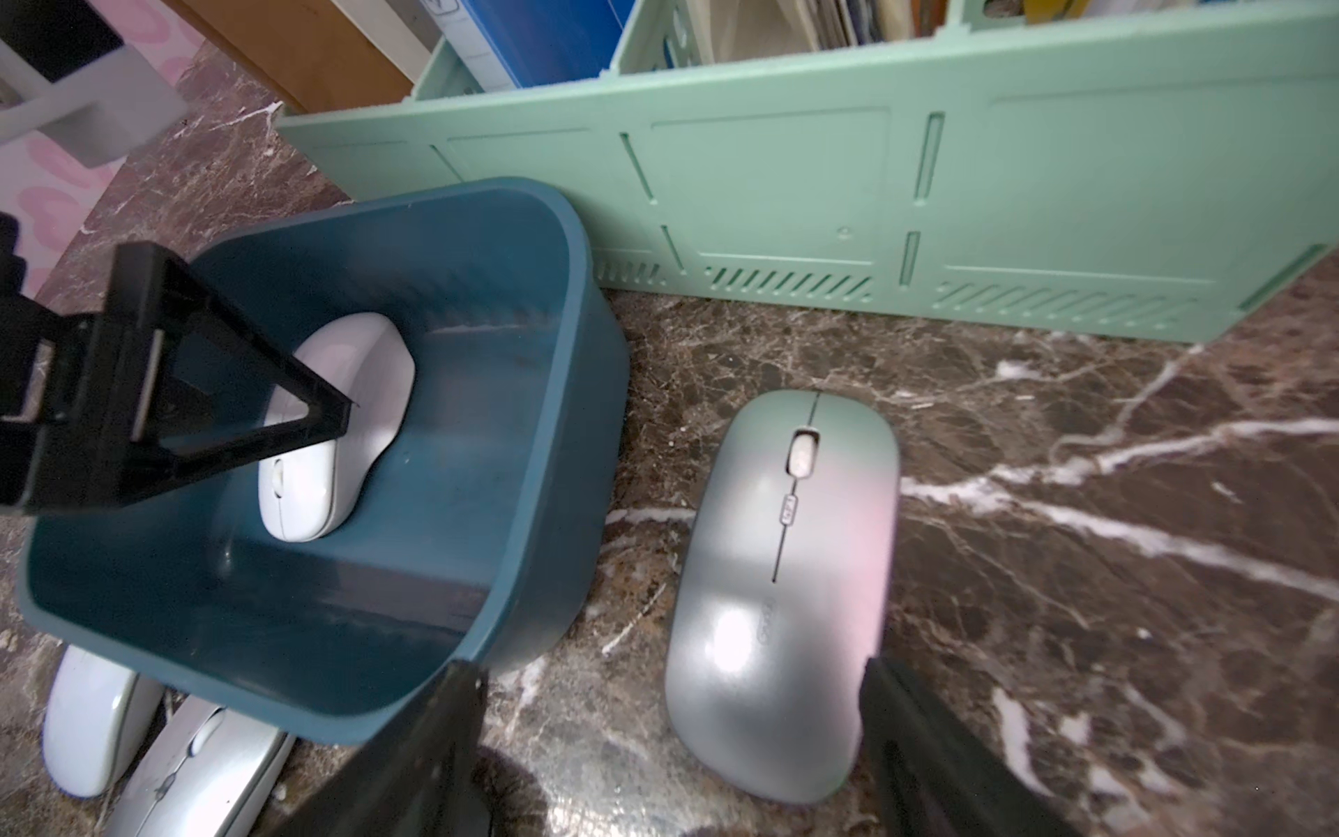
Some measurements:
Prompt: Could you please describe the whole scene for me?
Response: A dark blue bin sits on a brown marble-patterned surface with white veins, and a white computer mouse lies inside it. A silver mouse rests to the right of the bin, with more mice partly visible at the lower left. Behind them is a pale green organiser holding various items, and black gripper parts reach into view from the left and the bottom.

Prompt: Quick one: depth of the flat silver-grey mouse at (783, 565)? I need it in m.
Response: 0.132 m.

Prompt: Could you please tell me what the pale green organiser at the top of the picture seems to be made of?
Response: Plastic

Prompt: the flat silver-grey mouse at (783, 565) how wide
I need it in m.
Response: 0.056 m.

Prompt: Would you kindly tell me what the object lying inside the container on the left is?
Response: A white computer mouse

